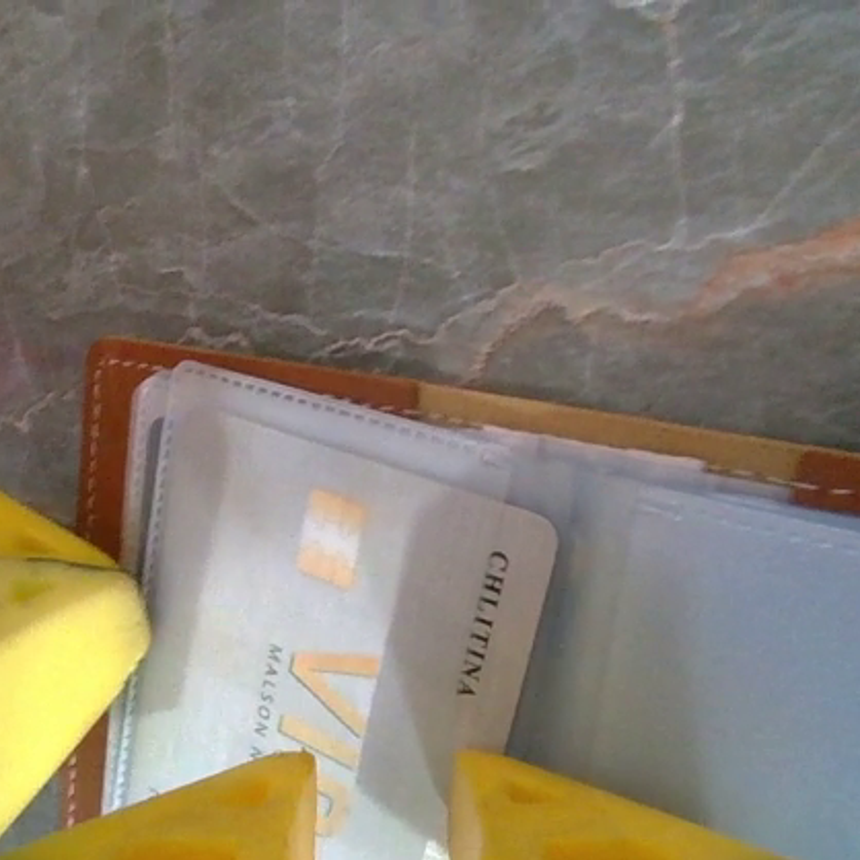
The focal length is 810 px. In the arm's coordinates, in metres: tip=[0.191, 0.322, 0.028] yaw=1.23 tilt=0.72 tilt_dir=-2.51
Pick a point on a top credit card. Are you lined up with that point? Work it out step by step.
Top credit card: at (379, 575)
Where the gripper would land if lowered vertically: (405, 780)
Gap right in the image ≈ -0.004 m
Gap up in the image ≈ 0.025 m
Image right, in the arm's axes = (cos(yaw), sin(yaw)) = (cos(1.23), sin(1.23)) = (0.334, 0.942)
Image up, in the arm's axes = (-sin(yaw), cos(yaw)) = (-0.942, 0.334)
Move = gap right × image right + gap up × image up = -0.004 × (0.334, 0.942) + 0.025 × (-0.942, 0.334) = (-0.025, 0.005) m
New position = tip + move = (0.191, 0.322) + (-0.025, 0.005) = (0.166, 0.327) m
Length of the move = √((-0.025)² + 0.005²) = 0.025 m
Lined up (within 0.02 m)? 0.025 ≥ 0.02, so no
